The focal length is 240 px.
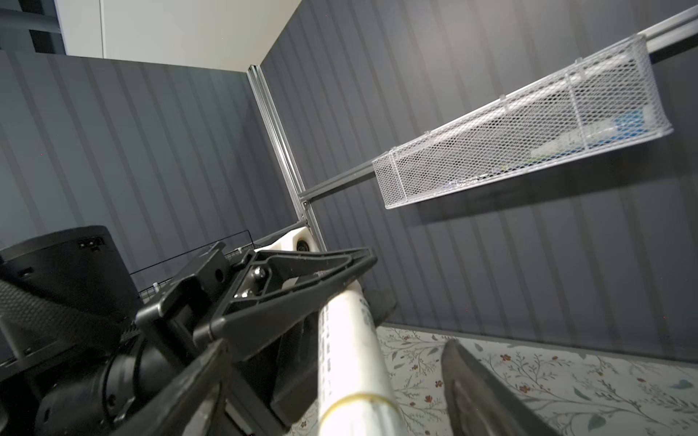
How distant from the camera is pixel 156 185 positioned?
2.112 feet

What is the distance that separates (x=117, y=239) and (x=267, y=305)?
66.8 centimetres

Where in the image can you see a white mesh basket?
(529, 151)

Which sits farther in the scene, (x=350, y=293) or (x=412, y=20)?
(x=412, y=20)

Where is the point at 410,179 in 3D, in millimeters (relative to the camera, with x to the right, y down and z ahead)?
(151, -64, 498)

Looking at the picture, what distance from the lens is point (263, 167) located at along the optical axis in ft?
2.855

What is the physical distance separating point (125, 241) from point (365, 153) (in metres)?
0.634

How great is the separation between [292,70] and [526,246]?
79.2 centimetres

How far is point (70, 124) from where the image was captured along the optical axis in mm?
554

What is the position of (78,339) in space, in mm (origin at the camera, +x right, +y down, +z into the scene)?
(-137, 63, 130)

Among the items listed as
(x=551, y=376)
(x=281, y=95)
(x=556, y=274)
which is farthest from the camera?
(x=281, y=95)

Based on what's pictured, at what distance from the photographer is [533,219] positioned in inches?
18.74

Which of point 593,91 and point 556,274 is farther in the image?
point 556,274

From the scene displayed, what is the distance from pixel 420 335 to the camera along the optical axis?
670 mm

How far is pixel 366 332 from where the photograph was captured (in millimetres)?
92

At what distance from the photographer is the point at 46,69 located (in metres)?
0.545

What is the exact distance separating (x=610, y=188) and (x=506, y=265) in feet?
0.696

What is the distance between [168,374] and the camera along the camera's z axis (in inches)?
4.67

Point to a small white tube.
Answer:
(351, 351)
